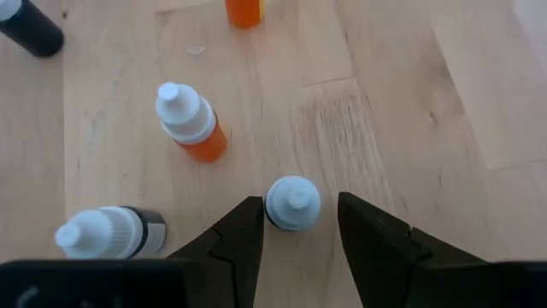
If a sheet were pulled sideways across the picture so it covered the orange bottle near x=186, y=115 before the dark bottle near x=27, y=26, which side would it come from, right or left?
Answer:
right
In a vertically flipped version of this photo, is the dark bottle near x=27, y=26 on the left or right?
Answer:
left
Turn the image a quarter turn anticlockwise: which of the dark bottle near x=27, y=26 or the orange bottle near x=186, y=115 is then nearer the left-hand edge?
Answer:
the dark bottle
